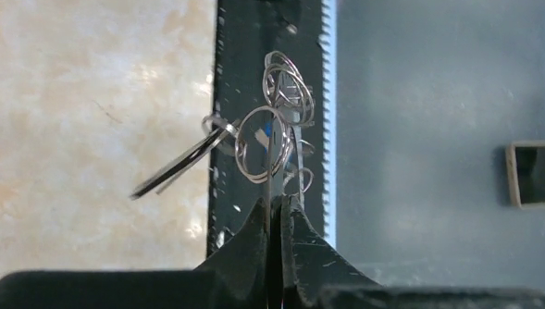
Is it the case that the spot at pixel x=6, y=30 is closer to the camera than the spot at pixel x=409, y=68? Reply YES or NO.
YES

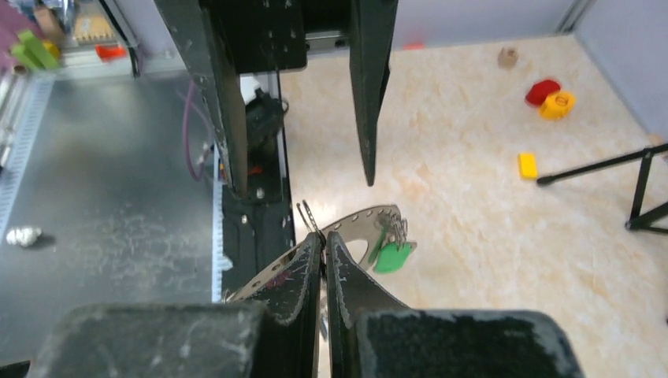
Is it the case that the spot at pixel x=633, y=224 is closer to the camera than the spot at pixel x=544, y=57? Reply YES or NO.
YES

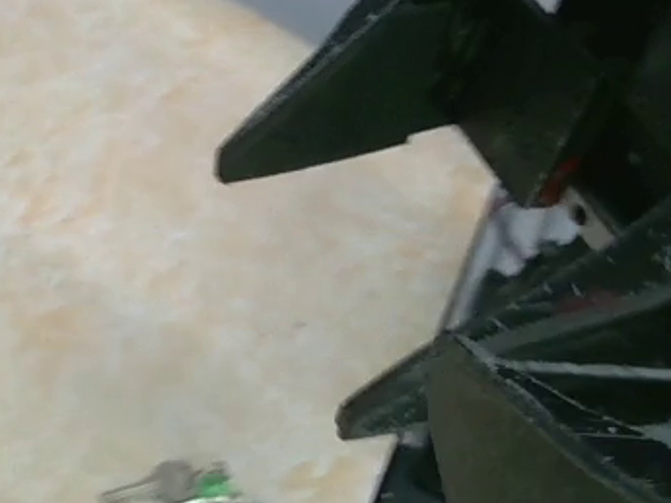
Is it the case that the spot at pixel x=234, y=8 is closer to the camera than the spot at pixel x=199, y=474? Reply YES or NO.
NO

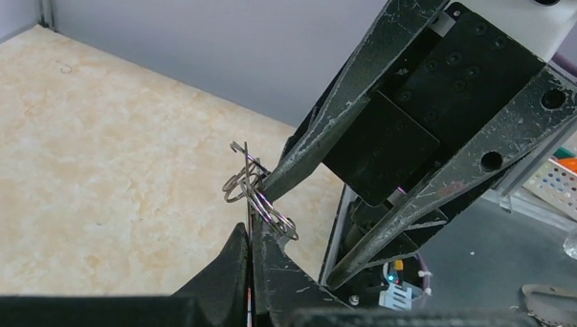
Is it the case that the spot at pixel x=103, y=208 is closer to the camera than the spot at pixel x=175, y=131? Reply YES or NO.
YES

